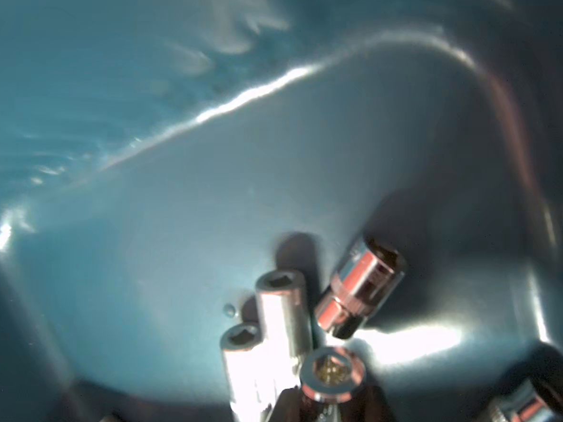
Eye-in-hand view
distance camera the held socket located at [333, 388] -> about 8.1 cm
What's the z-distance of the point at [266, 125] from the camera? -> about 10.4 cm
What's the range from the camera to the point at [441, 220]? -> about 8.9 cm
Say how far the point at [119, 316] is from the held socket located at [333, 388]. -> about 11.2 cm
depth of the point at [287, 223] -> about 11.0 cm
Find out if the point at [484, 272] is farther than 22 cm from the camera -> nope
